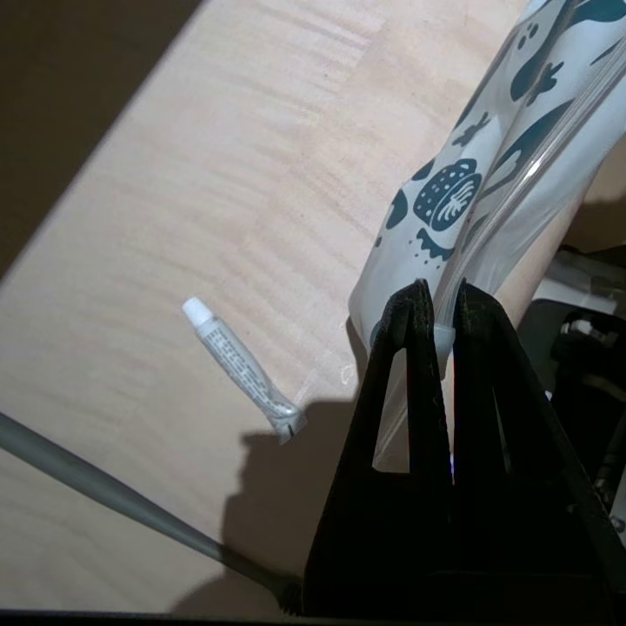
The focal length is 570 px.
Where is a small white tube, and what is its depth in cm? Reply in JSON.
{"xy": [239, 369], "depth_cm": 23.6}
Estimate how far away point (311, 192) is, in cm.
26.1
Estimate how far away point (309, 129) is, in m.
0.27
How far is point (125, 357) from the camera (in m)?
0.24
